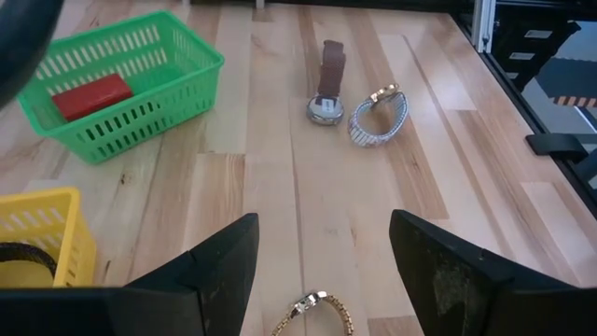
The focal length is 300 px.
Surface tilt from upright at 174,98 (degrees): 9°
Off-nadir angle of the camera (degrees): 37°
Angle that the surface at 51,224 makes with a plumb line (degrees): 13°
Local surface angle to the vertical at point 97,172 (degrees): 90°
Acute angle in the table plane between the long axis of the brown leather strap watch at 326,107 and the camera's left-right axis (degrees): 86°
